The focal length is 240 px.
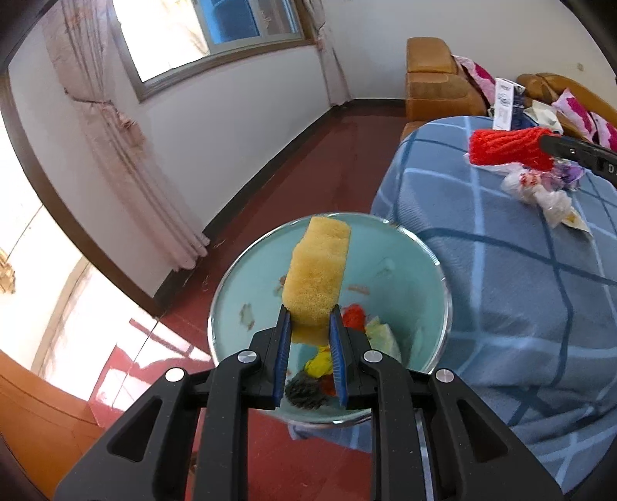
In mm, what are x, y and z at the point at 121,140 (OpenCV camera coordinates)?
(-663, -401, 574)

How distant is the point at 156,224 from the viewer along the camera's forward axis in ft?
2.652

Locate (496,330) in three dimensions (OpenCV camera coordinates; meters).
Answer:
(0.156, 0.064, 0.145)

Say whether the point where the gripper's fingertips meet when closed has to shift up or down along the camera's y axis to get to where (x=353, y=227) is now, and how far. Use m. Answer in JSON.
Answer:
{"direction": "up", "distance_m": 0.065}

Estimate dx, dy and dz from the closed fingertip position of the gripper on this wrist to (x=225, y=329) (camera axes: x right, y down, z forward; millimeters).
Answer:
(-84, 41, 90)

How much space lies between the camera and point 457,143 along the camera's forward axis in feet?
1.040

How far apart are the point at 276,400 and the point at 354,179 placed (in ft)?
4.805

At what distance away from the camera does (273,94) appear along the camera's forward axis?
1.413 metres

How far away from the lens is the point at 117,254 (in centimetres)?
75.6

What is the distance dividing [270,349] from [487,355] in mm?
182

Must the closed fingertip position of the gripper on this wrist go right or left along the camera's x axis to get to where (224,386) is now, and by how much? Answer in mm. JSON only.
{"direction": "left", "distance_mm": 25}

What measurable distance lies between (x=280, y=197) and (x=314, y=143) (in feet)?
2.555

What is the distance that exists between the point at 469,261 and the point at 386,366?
159mm

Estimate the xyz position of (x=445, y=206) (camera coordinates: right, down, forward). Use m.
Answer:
(0.150, -0.051, 0.226)

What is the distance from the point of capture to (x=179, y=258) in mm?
945

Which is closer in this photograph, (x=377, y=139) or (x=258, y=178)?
(x=258, y=178)

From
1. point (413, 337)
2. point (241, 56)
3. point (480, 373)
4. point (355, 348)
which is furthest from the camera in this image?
point (241, 56)

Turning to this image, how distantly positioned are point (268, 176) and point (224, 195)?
41.9 centimetres

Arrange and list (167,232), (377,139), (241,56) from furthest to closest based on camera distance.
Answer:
(377,139)
(241,56)
(167,232)

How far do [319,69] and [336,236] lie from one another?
245.6cm

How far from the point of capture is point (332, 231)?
0.522ft

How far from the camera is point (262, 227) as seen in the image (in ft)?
4.212

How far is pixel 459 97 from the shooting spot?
0.786 m

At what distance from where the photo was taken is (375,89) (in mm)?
2033

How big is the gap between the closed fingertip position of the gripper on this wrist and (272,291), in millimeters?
185

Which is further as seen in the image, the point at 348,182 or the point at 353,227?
the point at 348,182

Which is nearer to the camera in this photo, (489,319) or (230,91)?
(489,319)
